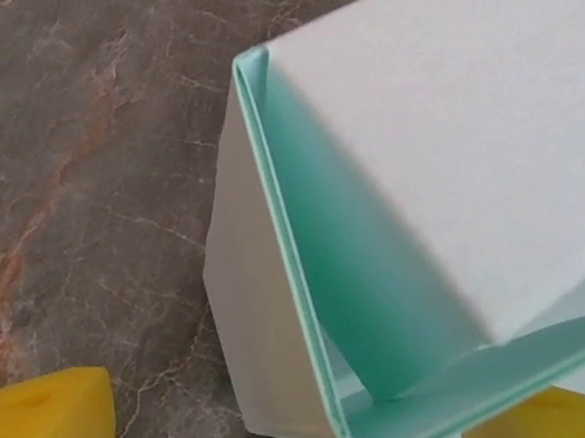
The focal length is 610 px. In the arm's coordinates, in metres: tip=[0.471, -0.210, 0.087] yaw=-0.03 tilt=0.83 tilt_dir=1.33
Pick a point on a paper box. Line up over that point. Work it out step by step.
Paper box: pixel (446, 153)
Where the gripper would land: (229, 396)
Error right in the picture ≈ 0.016 m
Error up in the picture ≈ 0.030 m
Picture right, in the arm's axes = (cos(yaw), sin(yaw)) = (cos(-0.03), sin(-0.03)) = (1.000, -0.030)
Picture up, in the arm's axes = (-sin(yaw), cos(yaw)) = (0.030, 1.000)
Move = error right * picture right + error up * picture up = 0.016 * (1.000, -0.030) + 0.030 * (0.030, 1.000) = (0.017, 0.030) m
Goal = tip + move = (0.471, -0.210) + (0.017, 0.030) = (0.488, -0.180) m
Distance to move = sqrt(0.017^2 + 0.030^2) = 0.034 m
Lined up before the move (within 0.02 m)? 0.034 >= 0.02, so no
